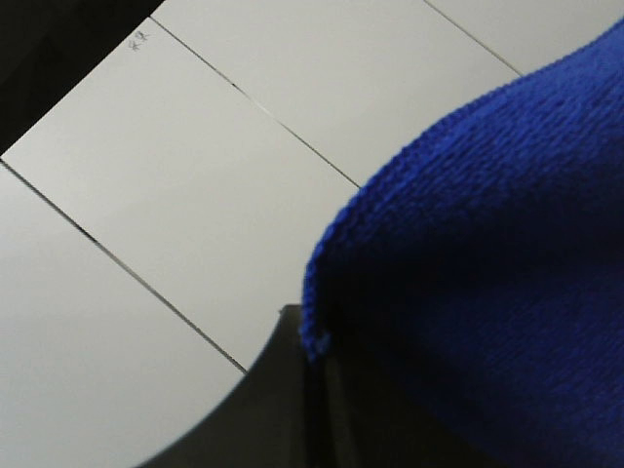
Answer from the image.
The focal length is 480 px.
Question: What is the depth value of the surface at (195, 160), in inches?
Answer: Its depth is about 24.8 inches.

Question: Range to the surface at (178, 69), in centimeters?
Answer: Looks like 65.6 centimeters.

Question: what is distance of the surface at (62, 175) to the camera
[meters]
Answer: About 0.621 meters from the camera.

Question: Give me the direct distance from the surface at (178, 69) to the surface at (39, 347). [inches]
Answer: 15.3 inches or so.

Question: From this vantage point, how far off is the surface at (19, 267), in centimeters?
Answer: Estimated at 59.5 centimeters.

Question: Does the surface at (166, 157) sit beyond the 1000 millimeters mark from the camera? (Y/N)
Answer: N

